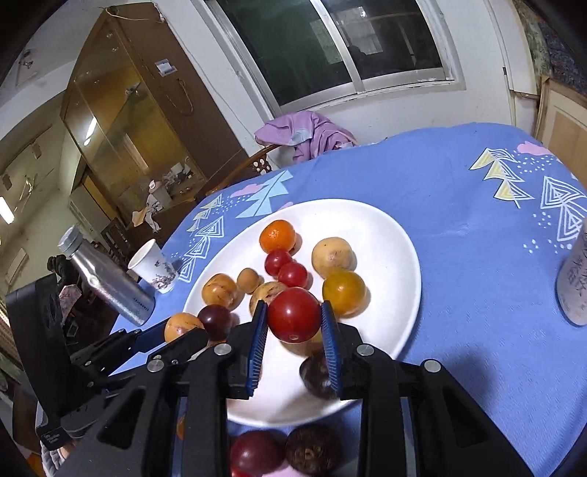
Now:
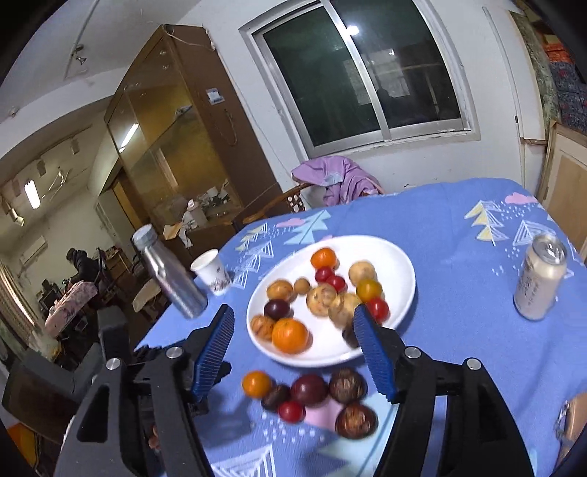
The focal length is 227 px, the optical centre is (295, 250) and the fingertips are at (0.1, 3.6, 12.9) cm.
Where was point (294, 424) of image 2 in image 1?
out of view
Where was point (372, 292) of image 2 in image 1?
[349, 294]
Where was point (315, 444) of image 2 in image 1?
out of view
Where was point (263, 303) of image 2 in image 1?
[197, 311]
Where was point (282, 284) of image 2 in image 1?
[220, 281]
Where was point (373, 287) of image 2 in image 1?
[350, 287]
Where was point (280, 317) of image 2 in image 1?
[217, 333]
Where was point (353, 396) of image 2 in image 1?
[321, 470]
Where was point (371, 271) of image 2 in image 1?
[347, 254]
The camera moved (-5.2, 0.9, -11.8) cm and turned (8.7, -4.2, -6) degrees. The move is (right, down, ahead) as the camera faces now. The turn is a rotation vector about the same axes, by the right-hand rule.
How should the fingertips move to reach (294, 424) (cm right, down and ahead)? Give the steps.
Same point in image 1: out of view, so can't triangulate
Depth by eye ≈ 19.9 cm
Right of the camera ≈ -0.1 cm
Down from the camera ≈ 19.6 cm
From the fingertips = (right, down, depth) - fingertips = (-0.1, 19.6, 19.9) - (0.1, 3.6, 12.9) = (-0.2, 16.0, 7.0) cm
Between the fingers? no
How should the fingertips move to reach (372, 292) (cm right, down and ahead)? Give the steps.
Same point in image 1: (349, 294)
Lens distortion: small
Corrected for the turn = (349, 294) rotated by (-8.7, 4.2, 6) degrees = (363, 339)
Disparity in y = 339 - 292 = 47 px
Pixels from centre = 339 - 250 = 89 px
Depth = (focal length · move down - pixels from centre · move ahead) / disparity = (227 · 0.9 - 89 · (-11.8)) / 47 = (204.3 - (-1050.2)) / 47 = 1254.5 / 47 = 26.7 cm
Right of the camera ≈ 9.6 cm
Down from the camera ≈ 5.2 cm
From the fingertips = (right, down, depth) - fingertips = (9.6, 5.2, 26.7) - (0.1, 3.6, 12.9) = (9.5, 1.6, 13.8) cm
Between the fingers? no
